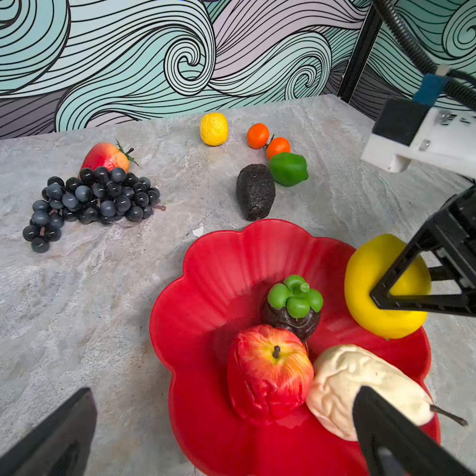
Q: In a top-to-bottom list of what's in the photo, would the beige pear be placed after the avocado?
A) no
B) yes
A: B
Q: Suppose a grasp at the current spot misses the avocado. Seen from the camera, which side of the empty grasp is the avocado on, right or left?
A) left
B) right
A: B
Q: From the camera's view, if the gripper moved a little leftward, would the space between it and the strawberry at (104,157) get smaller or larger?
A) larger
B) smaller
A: B
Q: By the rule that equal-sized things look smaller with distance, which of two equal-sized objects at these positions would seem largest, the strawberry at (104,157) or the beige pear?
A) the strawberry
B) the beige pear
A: B
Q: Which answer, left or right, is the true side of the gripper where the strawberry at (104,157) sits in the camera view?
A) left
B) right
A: A
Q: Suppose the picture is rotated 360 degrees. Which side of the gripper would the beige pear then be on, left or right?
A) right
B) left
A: A
